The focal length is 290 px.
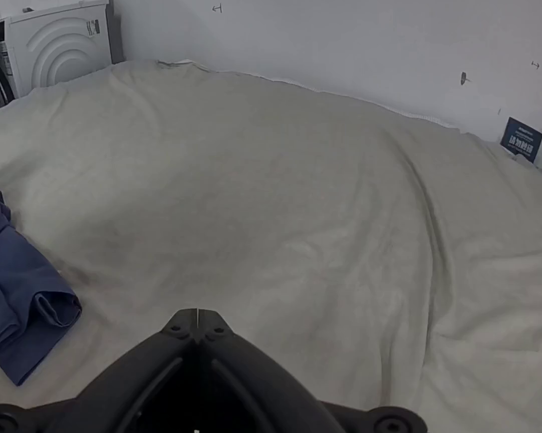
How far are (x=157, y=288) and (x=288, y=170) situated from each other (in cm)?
30.1

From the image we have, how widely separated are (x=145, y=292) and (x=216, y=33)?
115.1 cm

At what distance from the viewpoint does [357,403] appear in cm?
23.3

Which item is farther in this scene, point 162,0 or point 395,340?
point 162,0

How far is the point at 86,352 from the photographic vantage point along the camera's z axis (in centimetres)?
22.2

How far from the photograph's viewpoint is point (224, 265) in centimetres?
33.2

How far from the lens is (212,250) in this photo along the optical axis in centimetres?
34.6

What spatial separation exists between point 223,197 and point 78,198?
23.3 centimetres

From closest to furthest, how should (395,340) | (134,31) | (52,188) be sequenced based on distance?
(395,340)
(52,188)
(134,31)

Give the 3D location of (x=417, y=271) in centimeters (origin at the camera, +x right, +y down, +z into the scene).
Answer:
(20.1, 7.5, 35.8)

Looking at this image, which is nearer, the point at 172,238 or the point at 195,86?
the point at 172,238

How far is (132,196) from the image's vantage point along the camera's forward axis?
39.9 cm

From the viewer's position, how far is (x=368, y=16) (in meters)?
0.799

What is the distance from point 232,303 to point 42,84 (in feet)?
4.159

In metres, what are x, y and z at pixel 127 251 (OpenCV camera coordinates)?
(-0.176, 0.048, 0.322)

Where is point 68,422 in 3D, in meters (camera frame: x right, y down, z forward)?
(-0.038, 0.045, 0.039)

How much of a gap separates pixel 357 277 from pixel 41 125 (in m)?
0.790

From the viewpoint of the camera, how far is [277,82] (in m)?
0.919

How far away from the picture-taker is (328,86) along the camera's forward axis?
101.0cm

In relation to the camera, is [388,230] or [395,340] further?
[388,230]

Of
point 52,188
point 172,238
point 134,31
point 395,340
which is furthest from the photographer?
point 134,31

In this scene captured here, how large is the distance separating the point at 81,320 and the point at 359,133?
66.4 centimetres

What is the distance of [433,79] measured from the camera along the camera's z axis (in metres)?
0.839
